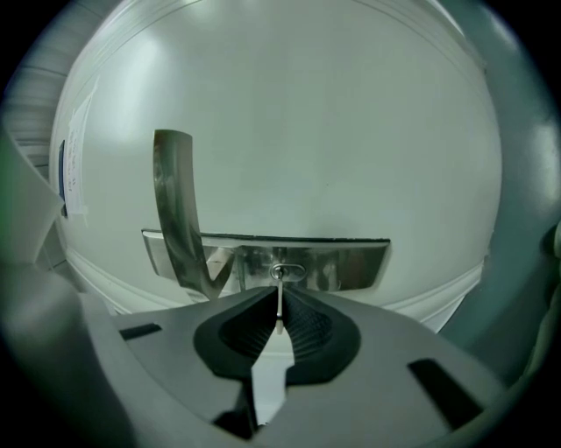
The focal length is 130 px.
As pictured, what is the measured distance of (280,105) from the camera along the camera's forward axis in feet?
0.32

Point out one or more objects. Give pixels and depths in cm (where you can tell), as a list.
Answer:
- key [279, 311]
- keyhole [286, 271]: 14.1 cm

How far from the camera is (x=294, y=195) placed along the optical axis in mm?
121

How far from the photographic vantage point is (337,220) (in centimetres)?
12.8

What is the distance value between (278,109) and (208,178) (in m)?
0.09

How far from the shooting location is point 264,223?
129mm

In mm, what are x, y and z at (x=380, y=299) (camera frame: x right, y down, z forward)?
(166, 128, 171)

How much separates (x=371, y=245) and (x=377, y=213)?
0.04 meters

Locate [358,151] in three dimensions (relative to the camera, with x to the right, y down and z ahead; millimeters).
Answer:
(76, -69, 108)

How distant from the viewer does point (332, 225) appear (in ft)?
0.43

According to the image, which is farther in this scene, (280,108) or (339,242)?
(339,242)

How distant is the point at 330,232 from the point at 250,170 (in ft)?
0.33

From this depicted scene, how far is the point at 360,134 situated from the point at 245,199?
128 millimetres

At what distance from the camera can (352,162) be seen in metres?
0.11

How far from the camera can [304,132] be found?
4.11 inches

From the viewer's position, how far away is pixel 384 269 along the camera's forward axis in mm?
150
